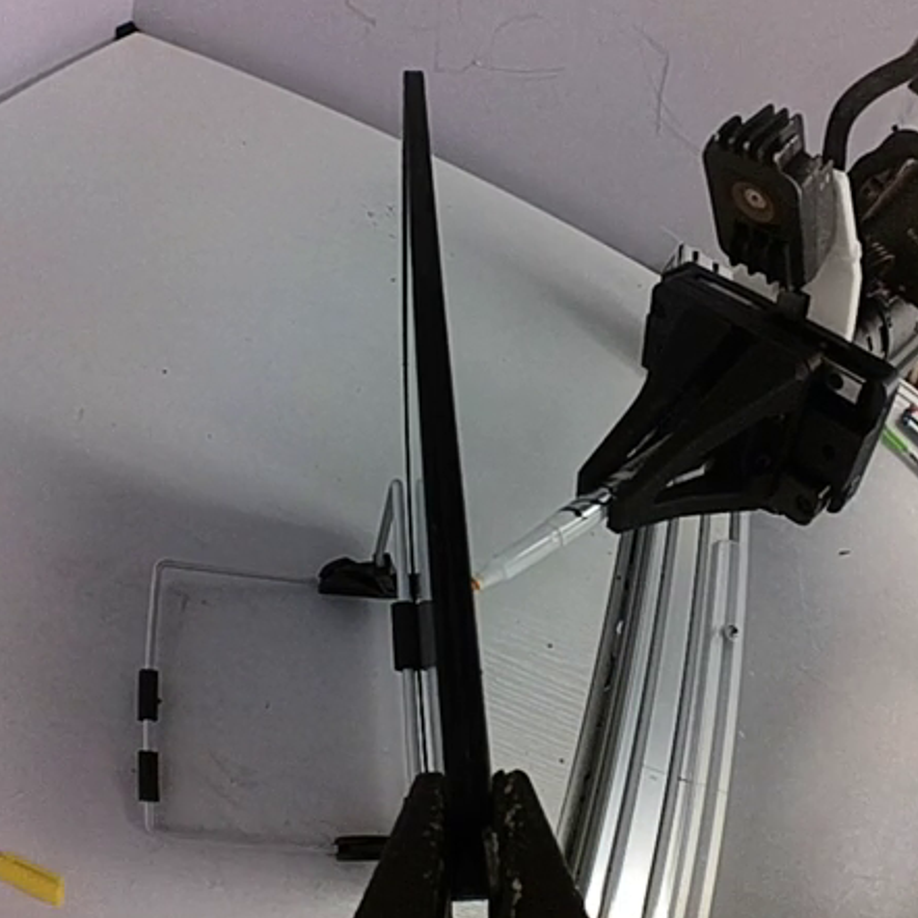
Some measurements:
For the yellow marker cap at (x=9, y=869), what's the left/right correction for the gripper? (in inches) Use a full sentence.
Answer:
To be in line with the yellow marker cap at (x=9, y=869), the fingertips should slide 8.9 inches to the left.
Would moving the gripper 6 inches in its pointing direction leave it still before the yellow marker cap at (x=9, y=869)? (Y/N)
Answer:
N
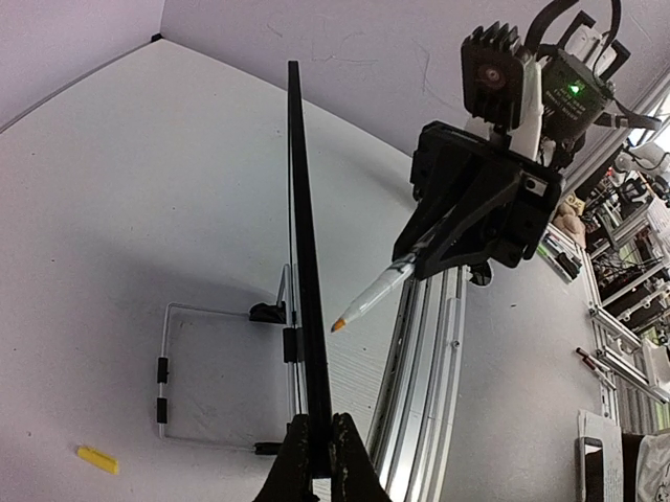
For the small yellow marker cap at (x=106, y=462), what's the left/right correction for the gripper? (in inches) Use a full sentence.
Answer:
To be in line with the small yellow marker cap at (x=106, y=462), the fingertips should slide 8.4 inches to the left.
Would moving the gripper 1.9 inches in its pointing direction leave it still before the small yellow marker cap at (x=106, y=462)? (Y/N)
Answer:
Y
